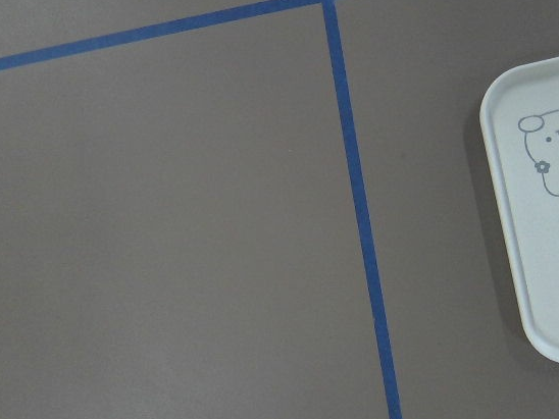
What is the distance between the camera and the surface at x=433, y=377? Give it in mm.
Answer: 362 mm.
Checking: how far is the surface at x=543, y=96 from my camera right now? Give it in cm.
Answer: 35.0 cm.
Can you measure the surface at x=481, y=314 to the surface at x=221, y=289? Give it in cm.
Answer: 20.3 cm.
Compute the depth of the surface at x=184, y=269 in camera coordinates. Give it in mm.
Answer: 383 mm.
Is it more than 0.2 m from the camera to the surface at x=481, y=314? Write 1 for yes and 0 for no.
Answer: 1
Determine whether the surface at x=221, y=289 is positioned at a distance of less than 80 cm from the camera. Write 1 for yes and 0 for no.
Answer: 1
